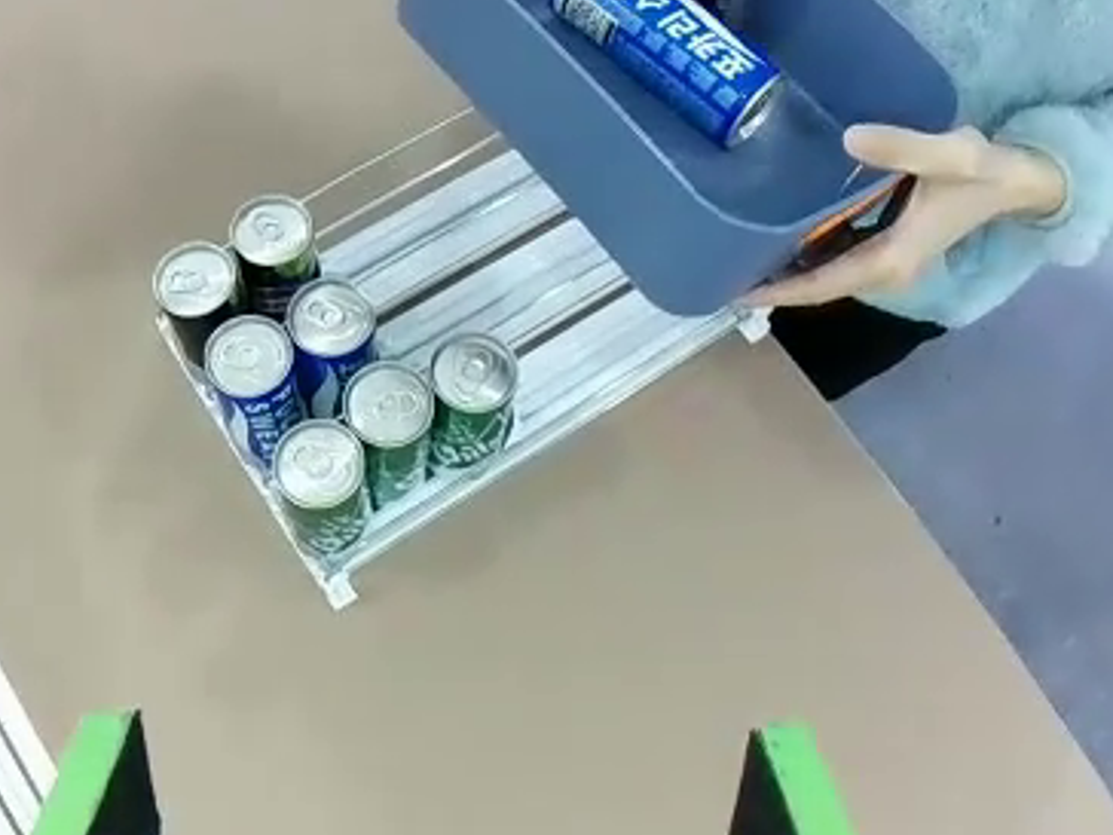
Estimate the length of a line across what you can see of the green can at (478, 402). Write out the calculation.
True span ≈ 4.3 cm
Endpoints: (435, 402), (512, 402)
Apparent span = 512 − 435 = 77 px
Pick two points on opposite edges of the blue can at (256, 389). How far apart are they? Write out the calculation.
True span ≈ 4.4 cm
Endpoints: (219, 395), (294, 384)
Apparent span = √((294 − 219)² + (395 − 384)²) = 76 px
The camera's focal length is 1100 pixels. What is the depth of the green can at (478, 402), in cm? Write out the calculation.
Distance = focal length × true span / apparent span = 1100 × 4.3 / 77 = 61.4 cm
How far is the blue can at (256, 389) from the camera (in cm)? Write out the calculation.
Distance = focal length × true span / apparent span = 1100 × 4.4 / 76 = 63.7 cm
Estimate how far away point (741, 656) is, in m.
0.711
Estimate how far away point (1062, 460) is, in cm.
171.9
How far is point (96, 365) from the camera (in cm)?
78.1
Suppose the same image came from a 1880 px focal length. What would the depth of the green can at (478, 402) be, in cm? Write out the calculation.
Distance = focal length × true span / apparent span = 1880 × 4.3 / 77 = 105.0 cm
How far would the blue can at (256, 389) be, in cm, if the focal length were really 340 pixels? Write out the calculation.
Distance = focal length × true span / apparent span = 340 × 4.4 / 76 = 19.7 cm
